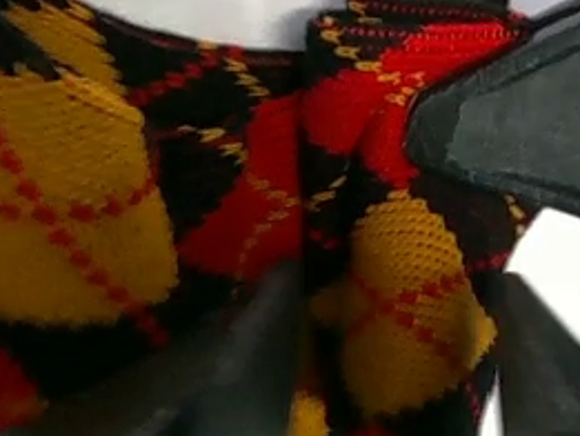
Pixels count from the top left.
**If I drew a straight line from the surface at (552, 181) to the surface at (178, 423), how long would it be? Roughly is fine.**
Measured point to point, the surface at (552, 181) and the surface at (178, 423) are 3 inches apart.

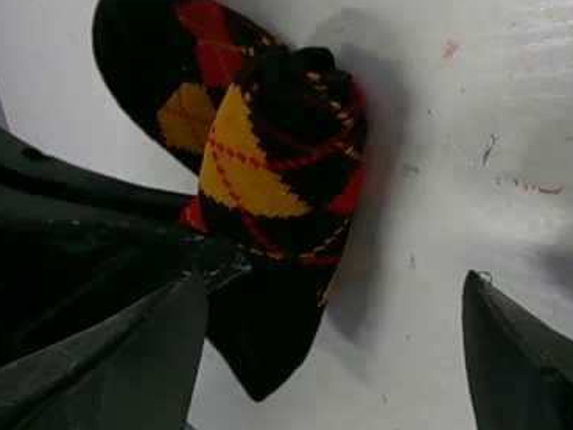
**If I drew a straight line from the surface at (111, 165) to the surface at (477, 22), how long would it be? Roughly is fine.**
Measured point to point, the surface at (111, 165) and the surface at (477, 22) are 13 inches apart.

